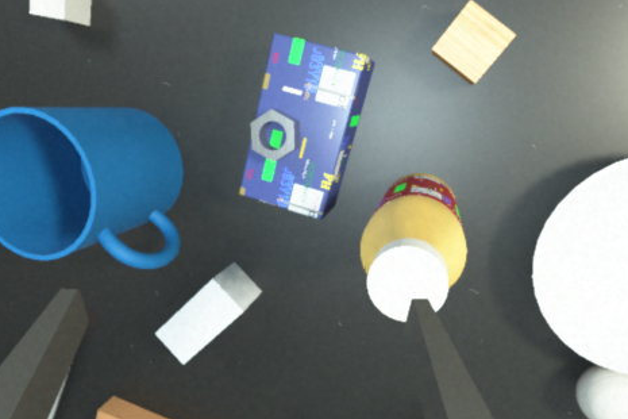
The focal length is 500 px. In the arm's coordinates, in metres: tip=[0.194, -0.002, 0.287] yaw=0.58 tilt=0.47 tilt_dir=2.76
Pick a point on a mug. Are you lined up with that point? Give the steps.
Mug: at (53, 184)
Where the gripper would land: (344, 205)
Offset right in the image ≈ -0.205 m
Offset up in the image ≈ 0.004 m
Image right, in the arm's axes = (cos(yaw), sin(yaw)) = (cos(0.58), sin(0.58)) = (0.836, 0.548)
Image up, in the arm's axes = (-sin(yaw), cos(yaw)) = (-0.548, 0.836)
Move = offset right × image right + offset up × image up = -0.205 × (0.836, 0.548) + 0.004 × (-0.548, 0.836) = (-0.174, -0.109) m
New position = tip + move = (0.194, -0.002) + (-0.174, -0.109) = (0.020, -0.111) m
Length of the move = √((-0.174)² + (-0.109)²) = 0.205 m
Lined up (within 0.02 m)? 0.205 ≥ 0.02, so no
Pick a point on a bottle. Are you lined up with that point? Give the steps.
Bottle: at (411, 256)
Where the gripper would land: (344, 205)
Offset right in the image ≈ 0.050 m
Offset up in the image ≈ 0.013 m (measured parallel to the ground, though from here the point appears below the landing spot)
Image right, in the arm's axes = (cos(yaw), sin(yaw)) = (cos(0.58), sin(0.58)) = (0.836, 0.548)
Image up, in the arm's axes = (-sin(yaw), cos(yaw)) = (-0.548, 0.836)
Move = offset right × image right + offset up × image up = 0.050 × (0.836, 0.548) + 0.013 × (-0.548, 0.836) = (0.035, 0.038) m
New position = tip + move = (0.194, -0.002) + (0.035, 0.038) = (0.229, 0.036) m
Length of the move = √(0.035² + 0.038²) = 0.052 m
Lined up (within 0.02 m)? 0.052 ≥ 0.02, so no
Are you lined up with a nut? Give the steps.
Nut: at (262, 139)
Where the gripper would land: (344, 205)
Offset right in the image ≈ -0.042 m
Offset up in the image ≈ 0.045 m
Image right, in the arm's axes = (cos(yaw), sin(yaw)) = (cos(0.58), sin(0.58)) = (0.836, 0.548)
Image up, in the arm's axes = (-sin(yaw), cos(yaw)) = (-0.548, 0.836)
Move = offset right × image right + offset up × image up = -0.042 × (0.836, 0.548) + 0.045 × (-0.548, 0.836) = (-0.060, 0.015) m
New position = tip + move = (0.194, -0.002) + (-0.060, 0.015) = (0.134, 0.013) m
Length of the move = √((-0.060)² + 0.015²) = 0.062 m
Lined up (within 0.02 m)? 0.062 ≥ 0.02, so no
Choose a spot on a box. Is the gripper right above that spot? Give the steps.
Box: at (323, 118)
Where the gripper would land: (344, 205)
Offset right in the image ≈ -0.008 m
Offset up in the image ≈ 0.059 m
Image right, in the arm's axes = (cos(yaw), sin(yaw)) = (cos(0.58), sin(0.58)) = (0.836, 0.548)
Image up, in the arm's axes = (-sin(yaw), cos(yaw)) = (-0.548, 0.836)
Move = offset right × image right + offset up × image up = -0.008 × (0.836, 0.548) + 0.059 × (-0.548, 0.836) = (-0.039, 0.045) m
New position = tip + move = (0.194, -0.002) + (-0.039, 0.045) = (0.155, 0.043) m
Length of the move = √((-0.039)² + 0.045²) = 0.060 m
Lined up (within 0.02 m)? 0.060 ≥ 0.02, so no
